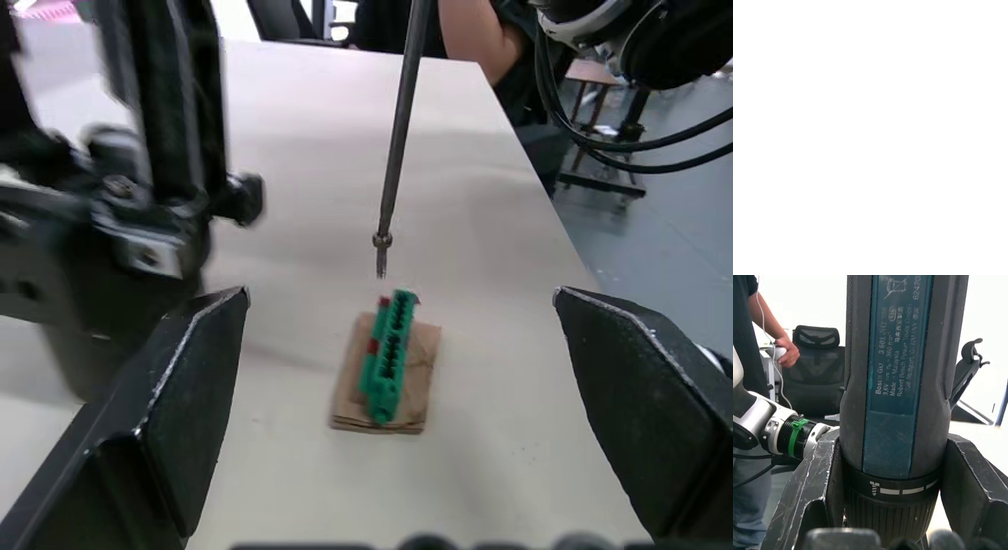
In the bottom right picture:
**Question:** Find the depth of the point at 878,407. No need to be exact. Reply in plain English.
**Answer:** That's 7cm.

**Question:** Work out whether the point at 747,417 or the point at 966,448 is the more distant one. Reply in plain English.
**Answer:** The point at 747,417, it's more distant.

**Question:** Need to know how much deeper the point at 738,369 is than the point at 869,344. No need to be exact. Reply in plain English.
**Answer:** Estimated 23cm.

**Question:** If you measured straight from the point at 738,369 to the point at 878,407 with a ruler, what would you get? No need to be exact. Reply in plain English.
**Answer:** 28cm or so.

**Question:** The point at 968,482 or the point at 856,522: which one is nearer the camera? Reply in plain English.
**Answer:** Going with the point at 968,482.

